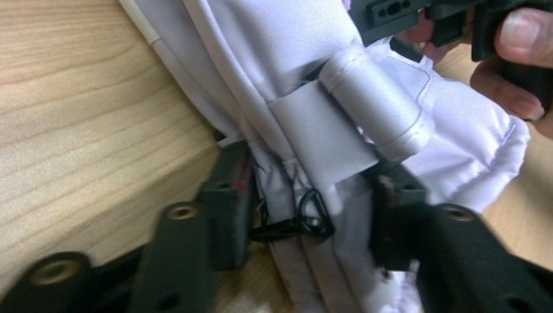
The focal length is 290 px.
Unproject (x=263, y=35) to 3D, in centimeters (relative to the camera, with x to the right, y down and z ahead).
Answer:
(-0.3, -3.3, 7.8)

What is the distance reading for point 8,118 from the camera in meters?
0.082

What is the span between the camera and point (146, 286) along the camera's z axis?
0.050 m

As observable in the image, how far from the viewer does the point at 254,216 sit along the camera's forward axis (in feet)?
0.302

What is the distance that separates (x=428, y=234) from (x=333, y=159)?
0.030 m

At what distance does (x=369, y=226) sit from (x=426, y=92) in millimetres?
53

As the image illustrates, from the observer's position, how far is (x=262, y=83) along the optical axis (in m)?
0.083

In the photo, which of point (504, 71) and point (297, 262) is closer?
point (297, 262)

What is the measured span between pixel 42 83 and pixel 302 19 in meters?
0.082

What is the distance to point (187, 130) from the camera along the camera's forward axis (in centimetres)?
10.7

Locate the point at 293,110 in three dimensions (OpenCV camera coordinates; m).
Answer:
(0.005, -0.013, 0.081)

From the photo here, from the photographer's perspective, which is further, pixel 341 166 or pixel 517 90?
pixel 517 90

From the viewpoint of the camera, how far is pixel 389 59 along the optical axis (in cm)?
12.2

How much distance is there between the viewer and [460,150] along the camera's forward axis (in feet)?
0.313

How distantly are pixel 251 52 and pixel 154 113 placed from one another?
45 mm

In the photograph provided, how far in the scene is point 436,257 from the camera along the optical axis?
0.062 metres

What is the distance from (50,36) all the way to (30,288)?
0.083 meters

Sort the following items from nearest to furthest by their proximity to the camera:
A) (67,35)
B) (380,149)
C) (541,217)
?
(380,149) → (67,35) → (541,217)

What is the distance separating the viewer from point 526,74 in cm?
15.2

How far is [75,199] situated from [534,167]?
33.0 cm

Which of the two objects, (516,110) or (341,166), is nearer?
(341,166)

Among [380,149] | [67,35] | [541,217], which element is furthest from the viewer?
[541,217]

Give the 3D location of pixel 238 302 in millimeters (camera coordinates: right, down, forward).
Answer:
(-12, 48, 94)
